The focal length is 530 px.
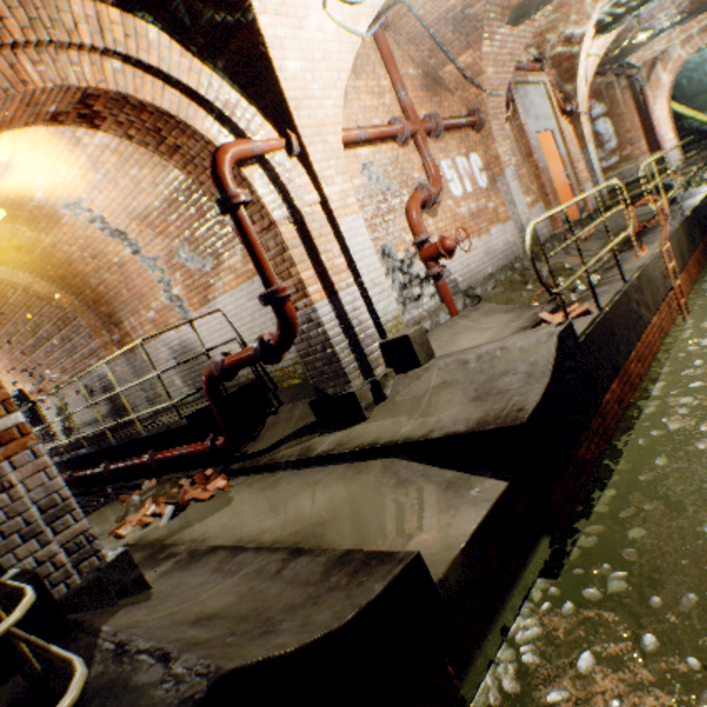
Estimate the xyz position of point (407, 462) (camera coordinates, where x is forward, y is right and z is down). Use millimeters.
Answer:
(5074, 531, 1071)

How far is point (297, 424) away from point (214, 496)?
1473mm

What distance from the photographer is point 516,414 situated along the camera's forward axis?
4.50m

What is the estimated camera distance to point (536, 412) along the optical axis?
4477 mm

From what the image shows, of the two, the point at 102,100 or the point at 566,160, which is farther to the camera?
the point at 566,160

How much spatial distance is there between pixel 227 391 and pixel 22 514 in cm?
458

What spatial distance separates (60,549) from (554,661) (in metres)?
4.06

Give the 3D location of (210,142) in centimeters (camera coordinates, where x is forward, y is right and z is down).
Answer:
(583, -147, -217)

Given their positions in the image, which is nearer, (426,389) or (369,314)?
(426,389)

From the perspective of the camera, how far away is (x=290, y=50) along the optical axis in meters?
5.86

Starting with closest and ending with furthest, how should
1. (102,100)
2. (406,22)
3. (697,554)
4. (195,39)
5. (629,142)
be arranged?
1. (102,100)
2. (195,39)
3. (697,554)
4. (406,22)
5. (629,142)

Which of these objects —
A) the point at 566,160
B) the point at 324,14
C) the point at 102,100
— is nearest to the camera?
the point at 102,100

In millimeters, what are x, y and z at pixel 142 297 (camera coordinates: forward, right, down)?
(9653, -3686, -937)

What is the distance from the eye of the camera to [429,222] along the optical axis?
831cm

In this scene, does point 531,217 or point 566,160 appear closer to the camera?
point 531,217

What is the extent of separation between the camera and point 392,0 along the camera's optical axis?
307 inches

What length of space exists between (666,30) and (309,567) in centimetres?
1882

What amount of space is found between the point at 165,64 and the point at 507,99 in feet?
25.5

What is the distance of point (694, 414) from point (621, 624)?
484 centimetres

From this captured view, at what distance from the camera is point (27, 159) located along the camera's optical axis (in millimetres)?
7138

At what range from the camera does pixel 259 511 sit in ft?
18.0

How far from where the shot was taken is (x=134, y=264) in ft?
30.1

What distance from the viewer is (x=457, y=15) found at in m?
8.57
